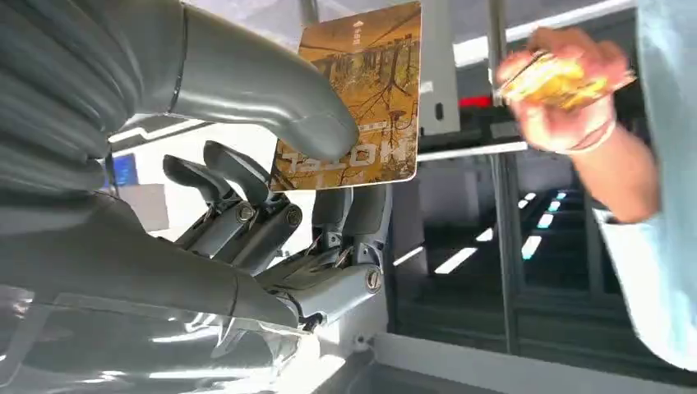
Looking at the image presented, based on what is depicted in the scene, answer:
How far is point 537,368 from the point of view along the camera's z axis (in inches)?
121.79

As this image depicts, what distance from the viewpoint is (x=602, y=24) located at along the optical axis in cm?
277.3

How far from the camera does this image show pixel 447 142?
0.97 meters

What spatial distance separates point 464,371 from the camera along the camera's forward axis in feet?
10.93

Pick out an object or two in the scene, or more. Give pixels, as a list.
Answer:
- card (362,99)

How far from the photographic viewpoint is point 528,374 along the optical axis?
312.1 cm

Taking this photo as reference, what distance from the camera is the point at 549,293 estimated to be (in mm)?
3400

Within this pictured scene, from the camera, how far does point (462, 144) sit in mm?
953
